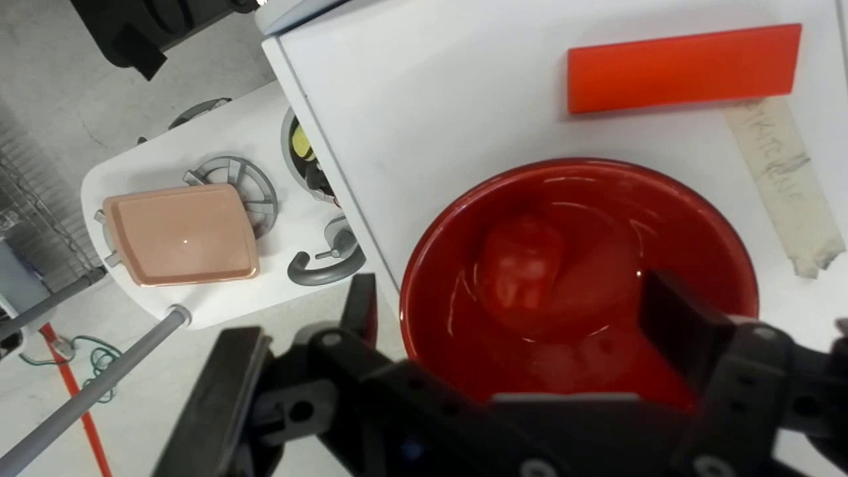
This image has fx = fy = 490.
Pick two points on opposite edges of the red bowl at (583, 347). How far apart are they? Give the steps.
Actual size ≈ 15.0 cm
Opposite edges: (404, 274), (757, 290)
Size in the image = √((757 − 404)² + (290 − 274)²) = 353 px
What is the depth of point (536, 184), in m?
0.22
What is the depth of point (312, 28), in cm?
24.4
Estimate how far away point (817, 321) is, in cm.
26.2
